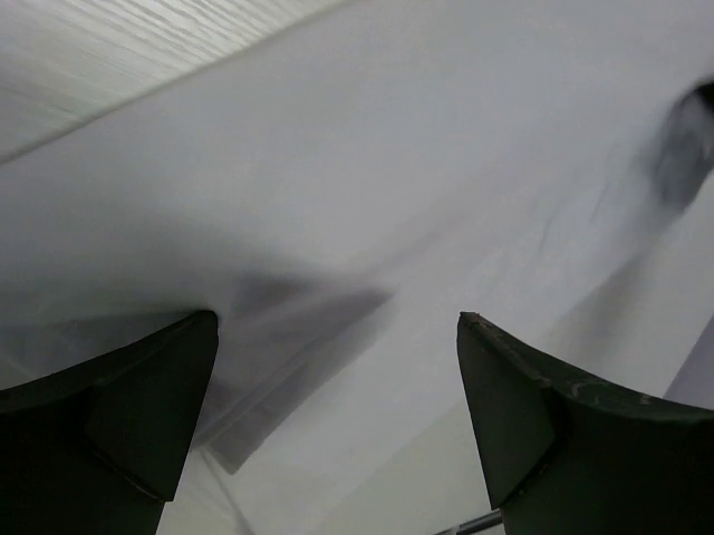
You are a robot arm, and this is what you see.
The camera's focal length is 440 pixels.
(1) Work out whether the point at column 511, row 476 or the point at column 213, row 145 is the more distant one. Reply in plain English.
Solution: Probably the point at column 213, row 145.
(2) Along the viewing direction, how far away is the point at column 86, row 46? Reply in plain English.
Solution: About 3.9 inches from the camera.
(3) Calculate the distance from the point at column 511, row 476 to the point at column 553, row 50. Reply in plain English.
Solution: About 7.1 inches apart.
(4) Report the depth value at the point at column 553, row 50. Reply in plain English.
Solution: Estimated at 7.6 inches.
(5) From this vantage point, how far off is the point at column 423, row 219? Reply in plain English.
Solution: Its depth is about 7.4 inches.
(6) Which is closer to the camera if you compare the point at column 45, row 425 and the point at column 201, row 321? Reply in plain English.
Solution: The point at column 45, row 425 sits closer.
(7) How far is the point at column 86, row 46 to the point at column 45, row 425? Reply in plain English.
Solution: It comes to 3.2 inches.
(8) Measure the straight-line distance from the point at column 423, row 219 to the point at column 201, row 321. Reply in plain English.
Solution: That's roughly 4.0 inches.
